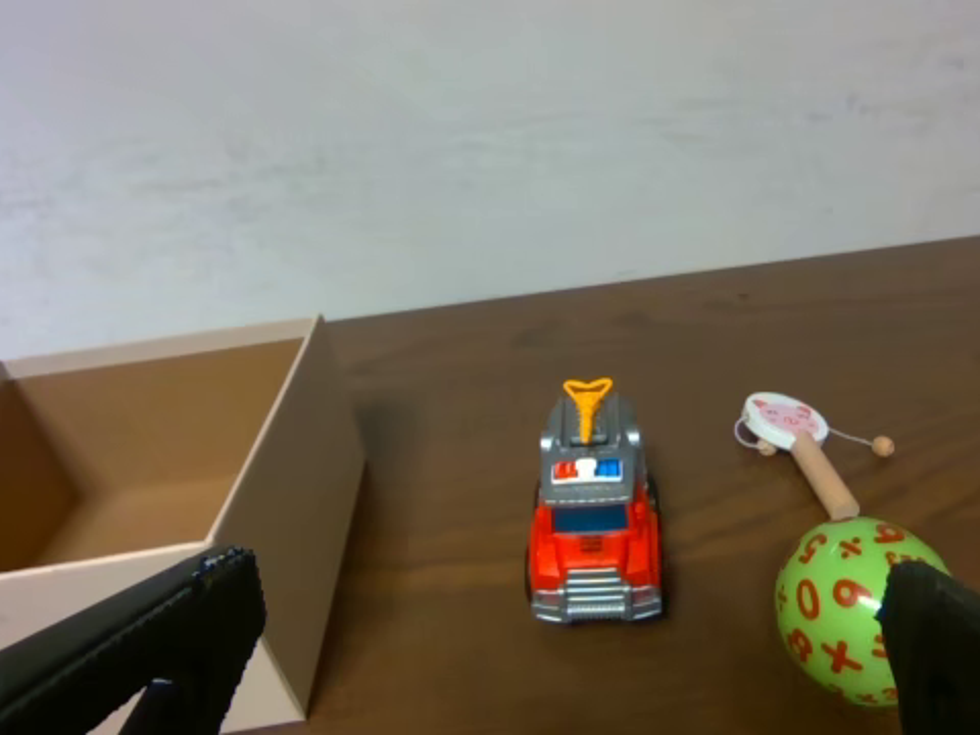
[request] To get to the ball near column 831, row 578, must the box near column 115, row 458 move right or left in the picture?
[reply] right
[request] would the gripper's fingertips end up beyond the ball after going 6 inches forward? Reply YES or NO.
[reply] YES.
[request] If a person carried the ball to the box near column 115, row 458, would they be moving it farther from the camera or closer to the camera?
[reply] farther
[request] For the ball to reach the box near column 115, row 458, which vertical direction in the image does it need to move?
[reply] up
